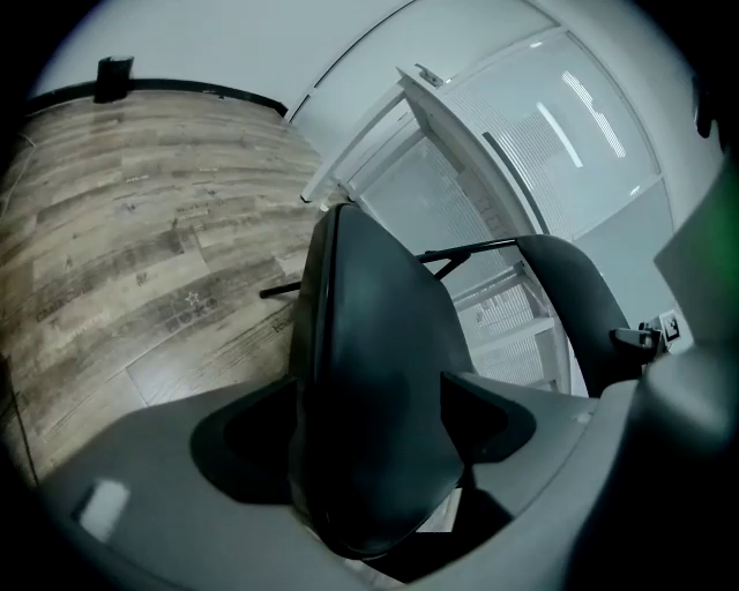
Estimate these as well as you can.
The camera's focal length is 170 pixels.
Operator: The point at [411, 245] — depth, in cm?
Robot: roughly 125.3 centimeters
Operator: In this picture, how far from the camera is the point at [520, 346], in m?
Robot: roughly 1.177 meters
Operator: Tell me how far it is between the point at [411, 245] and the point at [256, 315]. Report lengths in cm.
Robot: roughly 111.8 centimeters
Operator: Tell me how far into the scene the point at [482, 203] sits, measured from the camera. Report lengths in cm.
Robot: roughly 78.8 centimeters
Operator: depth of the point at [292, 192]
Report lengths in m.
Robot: roughly 0.789 meters
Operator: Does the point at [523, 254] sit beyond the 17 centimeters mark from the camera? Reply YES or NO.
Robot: YES
